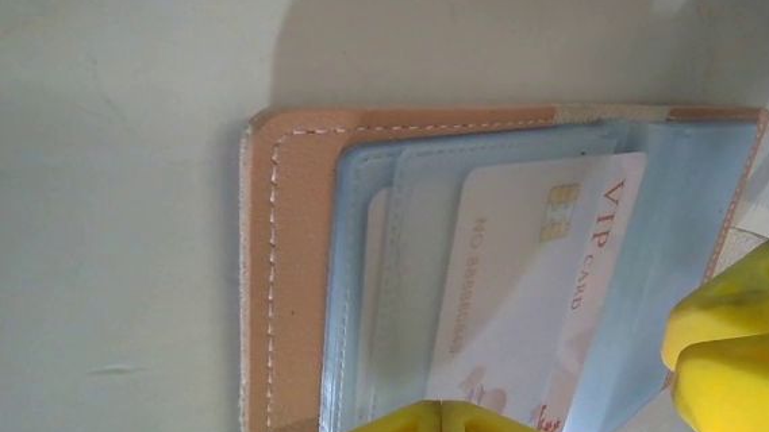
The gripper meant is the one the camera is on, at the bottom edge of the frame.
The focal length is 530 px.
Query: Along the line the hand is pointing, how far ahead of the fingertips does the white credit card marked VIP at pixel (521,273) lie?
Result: 2.6cm
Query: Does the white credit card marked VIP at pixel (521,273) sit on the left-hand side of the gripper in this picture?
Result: No
